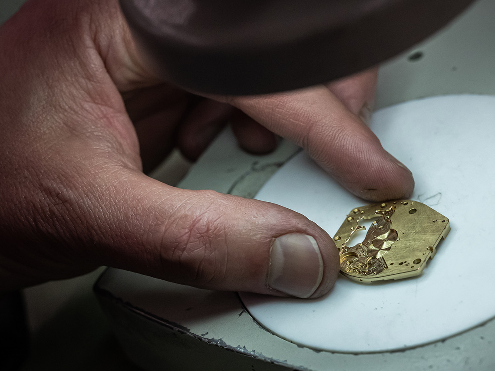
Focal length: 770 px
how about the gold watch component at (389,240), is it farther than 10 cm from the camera yes
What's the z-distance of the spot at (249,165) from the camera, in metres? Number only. 0.267
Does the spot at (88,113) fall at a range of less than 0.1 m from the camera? no
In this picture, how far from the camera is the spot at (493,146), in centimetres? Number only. 22.9
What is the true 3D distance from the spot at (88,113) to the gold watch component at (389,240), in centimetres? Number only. 9.9
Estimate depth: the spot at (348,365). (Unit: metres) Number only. 0.190
